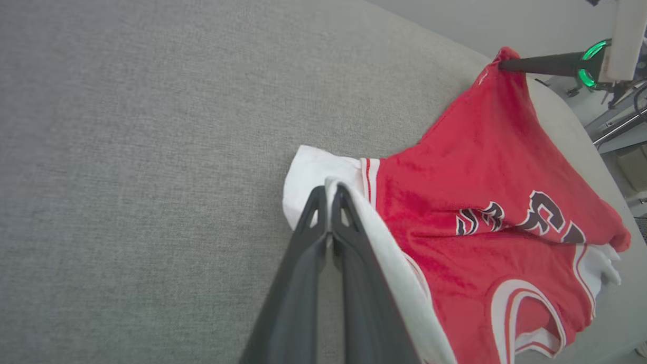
(1) Ranking point 120,152 and the garment located at 474,170 by distance from the camera, which comes out farther? Answer in JSON.
Solution: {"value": "garment located at 474,170"}
(2) Checking: how far is point 136,280 from my camera right now in mm? No need to be exact. Answer in JSON.
Solution: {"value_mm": 134}
(3) Distance of point 168,80 from the lens in mm? No need to be exact. Answer in JSON.
Solution: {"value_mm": 176}
(4) What's the z-distance of point 567,268 from the camera in mm? No need to be exact. Answer in JSON.
Solution: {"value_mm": 273}
(5) How far does the camera sit from point 97,348 in mm? No need to be exact. Answer in JSON.
Solution: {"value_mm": 120}
(6) Checking: how far is point 217,139 from my camera right now in mm? No need to be exact. Answer in JSON.
Solution: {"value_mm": 175}
